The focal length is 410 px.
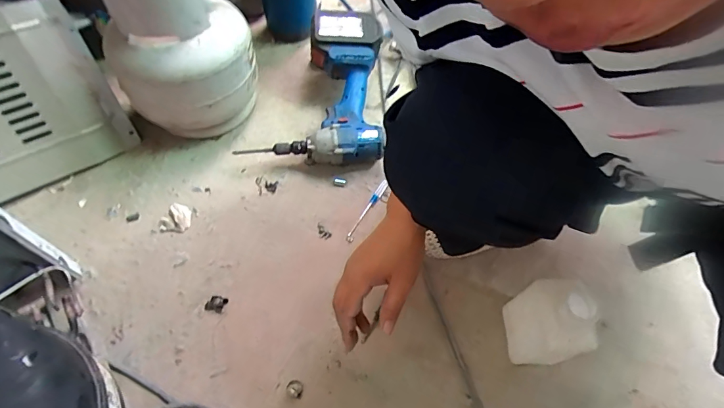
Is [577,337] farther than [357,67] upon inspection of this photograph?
No

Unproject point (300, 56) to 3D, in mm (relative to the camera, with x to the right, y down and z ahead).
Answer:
(-120, -287, 816)

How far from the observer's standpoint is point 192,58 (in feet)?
1.937

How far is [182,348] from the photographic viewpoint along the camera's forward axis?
1.756 ft

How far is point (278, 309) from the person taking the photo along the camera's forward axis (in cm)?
57.6

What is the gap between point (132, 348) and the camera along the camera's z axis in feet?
1.753

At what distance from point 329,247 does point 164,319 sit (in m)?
0.244

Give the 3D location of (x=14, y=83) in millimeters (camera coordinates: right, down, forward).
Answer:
(-483, -166, 584)

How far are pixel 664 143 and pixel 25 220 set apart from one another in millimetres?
737

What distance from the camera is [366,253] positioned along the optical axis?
440 millimetres

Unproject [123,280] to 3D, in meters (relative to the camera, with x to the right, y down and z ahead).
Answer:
(-0.334, 0.107, 0.584)

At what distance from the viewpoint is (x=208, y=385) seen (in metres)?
0.518

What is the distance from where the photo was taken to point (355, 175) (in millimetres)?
688

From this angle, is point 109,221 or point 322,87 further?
point 322,87

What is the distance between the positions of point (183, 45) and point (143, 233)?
0.907 feet

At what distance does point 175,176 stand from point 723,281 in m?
0.695

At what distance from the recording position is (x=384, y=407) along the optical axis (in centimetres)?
51.6

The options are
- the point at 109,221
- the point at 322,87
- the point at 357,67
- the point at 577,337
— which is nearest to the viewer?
the point at 577,337

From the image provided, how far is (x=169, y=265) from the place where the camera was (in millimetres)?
595

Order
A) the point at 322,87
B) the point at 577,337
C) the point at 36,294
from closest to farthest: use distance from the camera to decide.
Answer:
the point at 577,337, the point at 36,294, the point at 322,87

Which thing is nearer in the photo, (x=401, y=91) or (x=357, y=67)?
(x=357, y=67)

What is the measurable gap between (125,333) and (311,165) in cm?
35.6

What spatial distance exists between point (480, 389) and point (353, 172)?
373 mm
